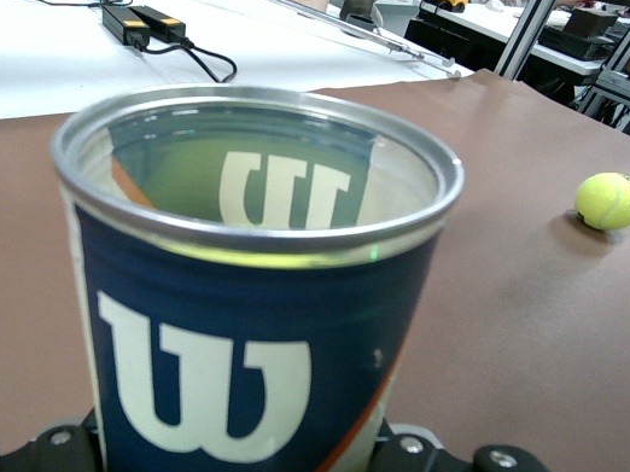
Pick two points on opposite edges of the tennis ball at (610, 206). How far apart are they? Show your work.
True size ≈ 6.2 cm
Edges: (610, 173), (610, 228)
Size in pixels = 228 − 173 = 55 px
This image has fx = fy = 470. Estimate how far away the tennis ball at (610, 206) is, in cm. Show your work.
Distance from the camera = focal length × true size ÷ size in pixels = 470 × 6.2 ÷ 55 = 53.0 cm
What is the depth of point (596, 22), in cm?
137.5
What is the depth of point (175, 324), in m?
0.077
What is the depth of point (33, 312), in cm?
29.3
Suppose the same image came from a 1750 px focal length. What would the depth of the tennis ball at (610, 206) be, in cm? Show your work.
Distance from the camera = focal length × true size ÷ size in pixels = 1750 × 6.2 ÷ 55 = 197.3 cm
